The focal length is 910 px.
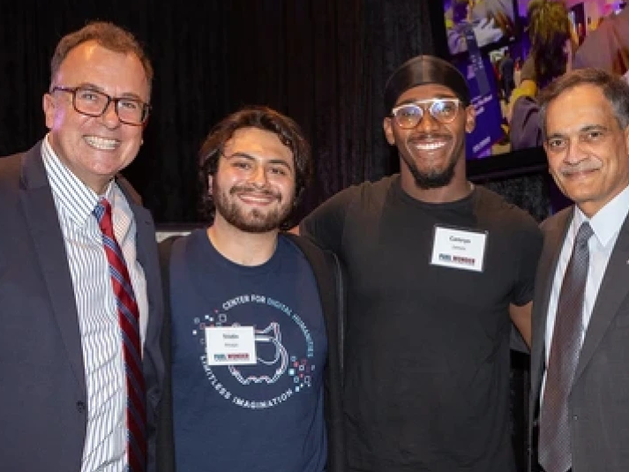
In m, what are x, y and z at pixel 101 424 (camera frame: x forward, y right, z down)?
(2.09, -0.49, 0.43)

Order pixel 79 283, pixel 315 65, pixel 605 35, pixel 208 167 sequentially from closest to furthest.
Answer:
pixel 79 283
pixel 208 167
pixel 605 35
pixel 315 65

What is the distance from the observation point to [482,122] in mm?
4107

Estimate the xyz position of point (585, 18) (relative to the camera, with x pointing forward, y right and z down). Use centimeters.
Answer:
(347, 102, -81)

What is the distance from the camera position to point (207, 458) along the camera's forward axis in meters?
2.27

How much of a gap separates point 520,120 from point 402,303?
153cm

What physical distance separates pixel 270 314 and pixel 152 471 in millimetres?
492

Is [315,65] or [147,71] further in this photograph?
[315,65]

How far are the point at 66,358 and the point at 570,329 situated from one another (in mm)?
1248

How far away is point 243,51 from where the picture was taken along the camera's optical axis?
306 inches

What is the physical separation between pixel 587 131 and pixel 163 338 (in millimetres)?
1221

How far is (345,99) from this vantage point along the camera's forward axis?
20.1 ft

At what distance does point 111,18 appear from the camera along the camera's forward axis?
7.32 metres

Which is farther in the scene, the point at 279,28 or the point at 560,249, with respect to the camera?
the point at 279,28

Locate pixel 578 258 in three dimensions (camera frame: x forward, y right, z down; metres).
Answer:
(2.40, 0.69, 0.06)

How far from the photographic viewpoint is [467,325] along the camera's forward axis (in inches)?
104

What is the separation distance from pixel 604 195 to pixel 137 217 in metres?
1.23

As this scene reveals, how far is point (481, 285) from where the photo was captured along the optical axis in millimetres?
2671

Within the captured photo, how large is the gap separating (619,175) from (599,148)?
88 mm

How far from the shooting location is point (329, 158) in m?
6.31

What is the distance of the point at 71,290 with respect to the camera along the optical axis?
6.68 feet

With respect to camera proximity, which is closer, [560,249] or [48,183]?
[48,183]

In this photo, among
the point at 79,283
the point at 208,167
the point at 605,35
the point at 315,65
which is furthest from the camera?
the point at 315,65
